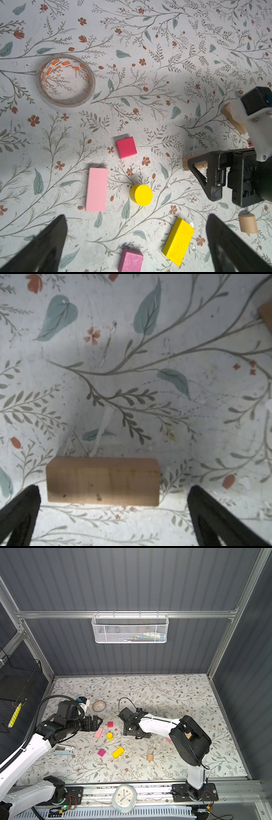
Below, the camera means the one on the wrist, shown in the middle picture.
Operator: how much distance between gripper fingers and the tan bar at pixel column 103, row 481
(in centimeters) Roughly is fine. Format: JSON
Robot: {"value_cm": 1}
